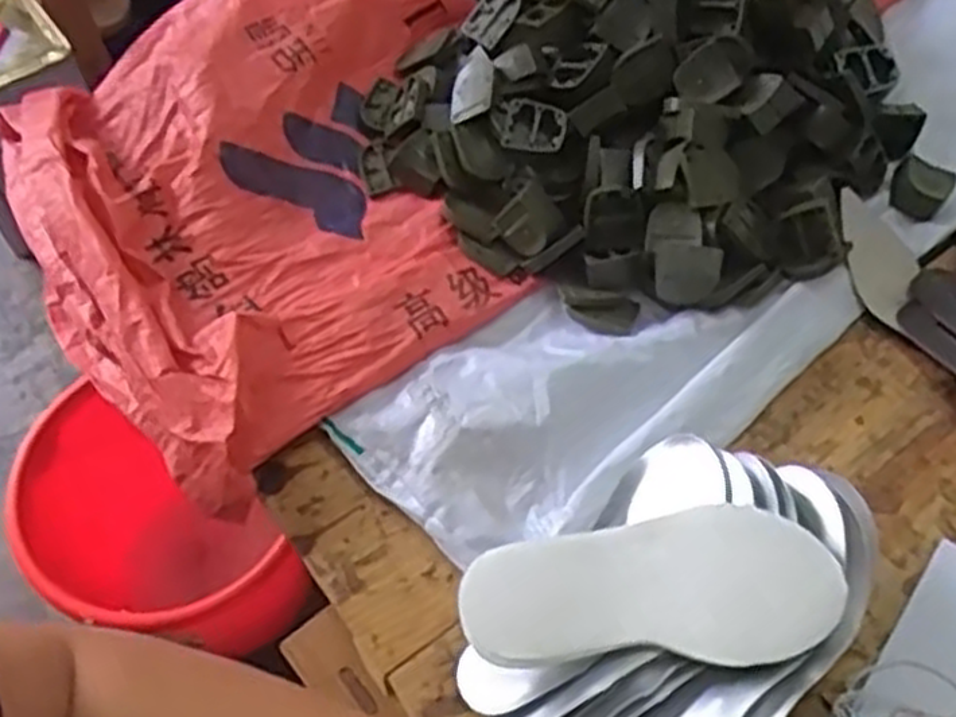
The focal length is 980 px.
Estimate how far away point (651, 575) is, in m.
0.633
